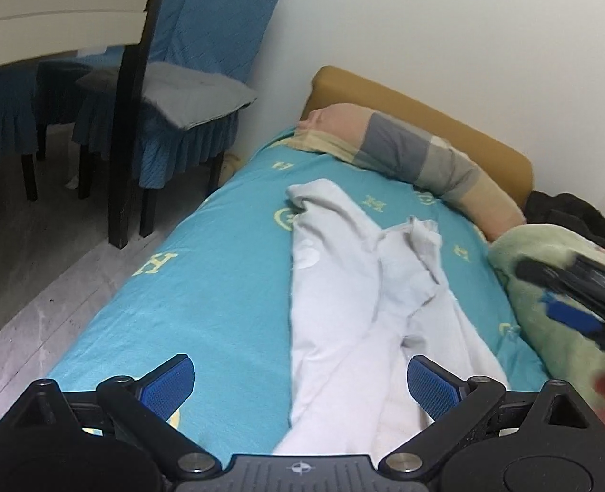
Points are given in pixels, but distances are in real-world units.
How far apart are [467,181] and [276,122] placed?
30.74 inches

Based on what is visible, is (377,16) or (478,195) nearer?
(478,195)

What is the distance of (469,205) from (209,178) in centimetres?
91.4

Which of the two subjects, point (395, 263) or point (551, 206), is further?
point (551, 206)

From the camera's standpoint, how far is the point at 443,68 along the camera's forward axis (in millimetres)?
1049

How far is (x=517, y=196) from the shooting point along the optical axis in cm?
103.3

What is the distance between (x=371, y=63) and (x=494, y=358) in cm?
107.3

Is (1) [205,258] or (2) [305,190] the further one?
(2) [305,190]

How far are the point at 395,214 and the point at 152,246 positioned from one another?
73.8cm

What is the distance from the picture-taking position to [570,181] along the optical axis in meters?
1.029

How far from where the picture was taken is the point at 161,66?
38.78 inches

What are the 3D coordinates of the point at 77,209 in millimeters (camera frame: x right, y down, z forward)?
(-770, -138, 1045)

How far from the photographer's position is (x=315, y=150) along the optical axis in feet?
2.696

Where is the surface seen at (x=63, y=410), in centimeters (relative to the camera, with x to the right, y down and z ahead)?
(-6.1, 4.0, 6.8)

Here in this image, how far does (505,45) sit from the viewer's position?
930 mm

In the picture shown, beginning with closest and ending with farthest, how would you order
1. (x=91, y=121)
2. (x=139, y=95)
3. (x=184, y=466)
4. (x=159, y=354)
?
(x=184, y=466) < (x=159, y=354) < (x=139, y=95) < (x=91, y=121)

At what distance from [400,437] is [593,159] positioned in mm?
1298

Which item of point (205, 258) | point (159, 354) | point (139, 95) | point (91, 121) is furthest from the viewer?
point (91, 121)

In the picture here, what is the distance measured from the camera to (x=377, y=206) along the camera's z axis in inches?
26.98

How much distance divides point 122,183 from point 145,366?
2.499 ft

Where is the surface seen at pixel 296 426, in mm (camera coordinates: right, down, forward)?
(-5, 144, 260)

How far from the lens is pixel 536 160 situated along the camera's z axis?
1.055m

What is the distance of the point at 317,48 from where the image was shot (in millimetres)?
1156
